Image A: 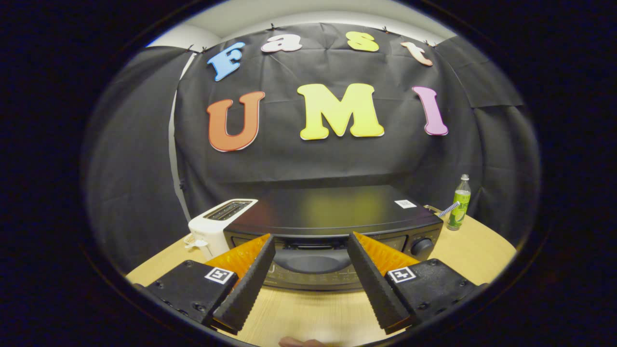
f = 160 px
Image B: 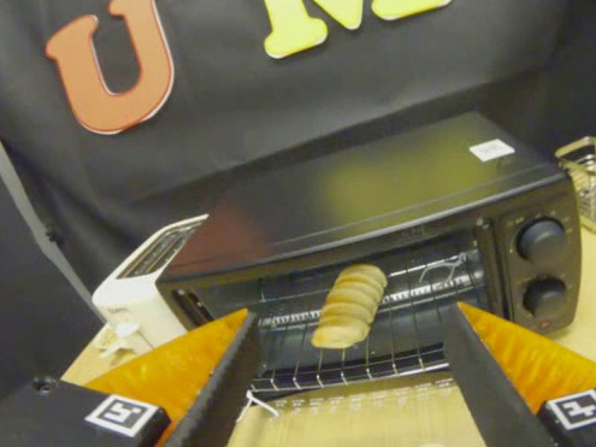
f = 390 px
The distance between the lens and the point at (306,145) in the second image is 656 millimeters.
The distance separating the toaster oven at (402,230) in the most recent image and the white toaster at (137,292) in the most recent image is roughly 267 millimeters.
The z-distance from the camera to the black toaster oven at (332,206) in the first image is 273 millimeters.
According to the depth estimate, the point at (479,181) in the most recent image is 249 millimeters from the camera.
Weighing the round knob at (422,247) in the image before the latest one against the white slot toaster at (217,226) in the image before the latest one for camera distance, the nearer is the round knob.
